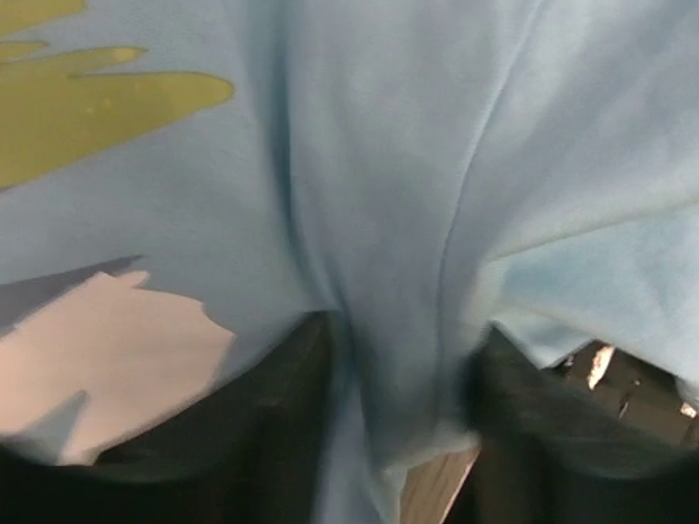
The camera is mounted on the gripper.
Q: L/R offset to the blue fabric at (624, 60) from the tips?
A: right 43mm
Q: Tell me the along-axis distance from the gripper's tips to the blue fabric at (624, 60).
A: 25mm
